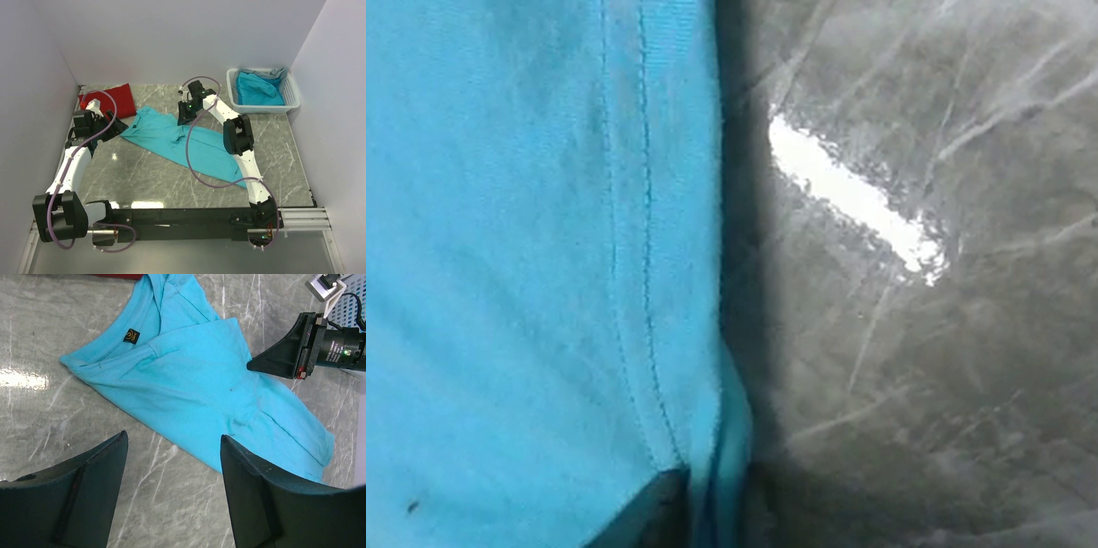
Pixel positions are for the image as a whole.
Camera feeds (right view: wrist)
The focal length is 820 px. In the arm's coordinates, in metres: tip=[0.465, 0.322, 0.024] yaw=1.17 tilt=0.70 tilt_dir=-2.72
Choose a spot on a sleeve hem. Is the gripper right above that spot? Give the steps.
Sleeve hem: pixel (653, 209)
Where the gripper would land: (712, 491)
Error right in the picture ≈ -0.008 m
Error up in the picture ≈ 0.051 m
Picture right, in the arm's axes = (cos(yaw), sin(yaw)) = (cos(1.17), sin(1.17)) = (0.390, 0.921)
Picture up, in the arm's axes = (-sin(yaw), cos(yaw)) = (-0.921, 0.390)
Move = error right · picture right + error up · picture up = -0.008 · (0.390, 0.921) + 0.051 · (-0.921, 0.390) = (-0.050, 0.013) m
Goal = tip + move = (0.465, 0.322) + (-0.050, 0.013) = (0.415, 0.335) m
Length of the move = √((-0.050)² + 0.013²) = 0.052 m
Lined up (within 0.02 m)? 0.052 ≥ 0.02, so no
